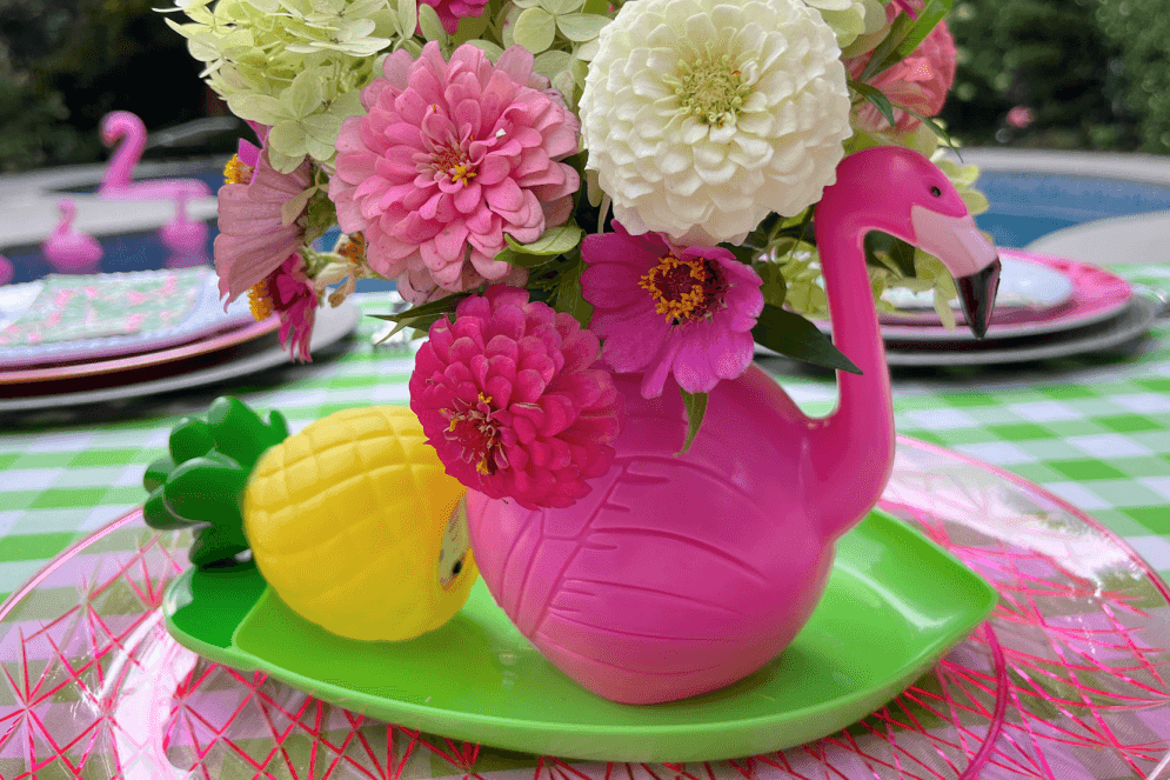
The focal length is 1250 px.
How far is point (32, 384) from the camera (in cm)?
62.8
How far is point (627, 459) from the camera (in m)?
0.342
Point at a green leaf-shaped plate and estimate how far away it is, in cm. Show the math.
Position in the image: (557, 713)
Opposite edges: (176, 640), (989, 612)
Size in the image = sqrt((989 - 176)**2 + (640 - 612)**2) = 813 px
True size ~ 24.1 cm
Distance = focal length * true size / size in the image = 1250 * 24.1 / 813 = 37.1 cm
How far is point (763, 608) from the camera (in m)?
0.346
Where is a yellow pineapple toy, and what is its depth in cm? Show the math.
Position in the image: (322, 513)
Opposite edges: (164, 457), (476, 574)
Size in the image = sqrt((476 - 164)**2 + (574 - 457)**2) = 333 px
True size ~ 10.3 cm
Distance = focal length * true size / size in the image = 1250 * 10.3 / 333 = 38.7 cm
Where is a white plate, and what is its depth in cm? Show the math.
Position in the image: (1035, 344)
Opposite edges: (887, 364), (1155, 319)
Size in the image = sqrt((1155 - 887)**2 + (364 - 319)**2) = 272 px
True size ~ 14.9 cm
Distance = focal length * true size / size in the image = 1250 * 14.9 / 272 = 68.5 cm
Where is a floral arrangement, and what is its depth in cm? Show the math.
Position in the image: (567, 119)
Opposite edges: (220, 225), (948, 1)
Size in the image = sqrt((948 - 220)**2 + (225 - 1)**2) = 762 px
True size ~ 19.6 cm
Distance = focal length * true size / size in the image = 1250 * 19.6 / 762 = 32.2 cm
